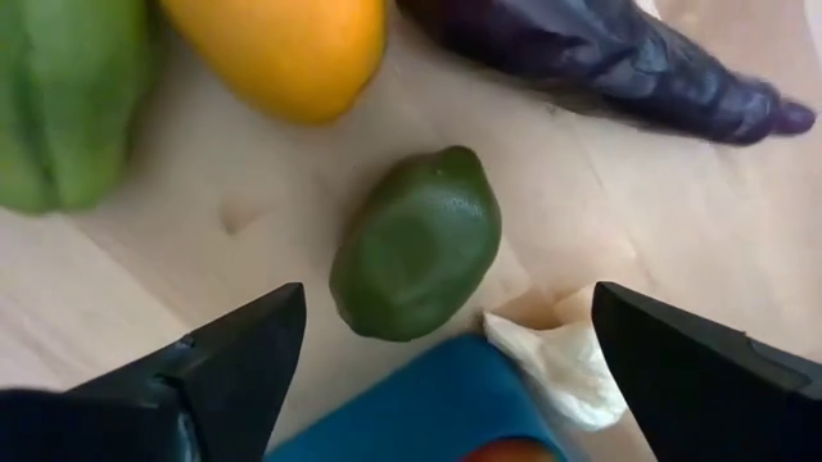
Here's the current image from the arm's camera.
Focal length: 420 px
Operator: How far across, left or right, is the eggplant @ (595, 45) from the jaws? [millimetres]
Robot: right by 45
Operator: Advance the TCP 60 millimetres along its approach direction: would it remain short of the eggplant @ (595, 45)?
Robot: no
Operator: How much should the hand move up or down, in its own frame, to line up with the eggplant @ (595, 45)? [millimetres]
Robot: up by 65
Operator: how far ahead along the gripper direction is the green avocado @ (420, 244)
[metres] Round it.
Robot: 0.03
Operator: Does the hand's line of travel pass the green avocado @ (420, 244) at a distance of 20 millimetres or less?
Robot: yes
